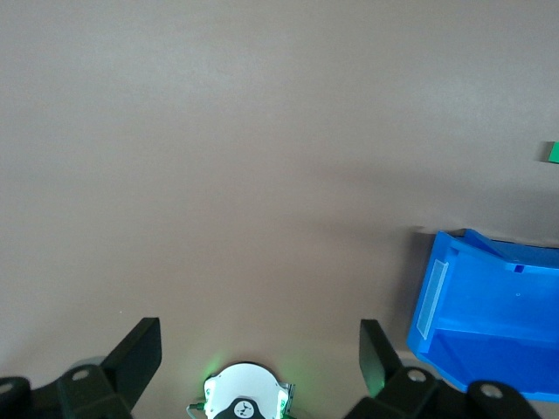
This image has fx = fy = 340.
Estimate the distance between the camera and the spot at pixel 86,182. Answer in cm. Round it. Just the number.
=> 63
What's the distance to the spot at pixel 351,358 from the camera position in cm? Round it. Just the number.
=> 73
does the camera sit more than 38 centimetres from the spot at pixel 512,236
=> yep
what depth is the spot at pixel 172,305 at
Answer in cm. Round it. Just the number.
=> 70
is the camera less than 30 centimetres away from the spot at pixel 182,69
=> nope
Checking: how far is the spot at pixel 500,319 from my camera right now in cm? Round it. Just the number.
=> 69
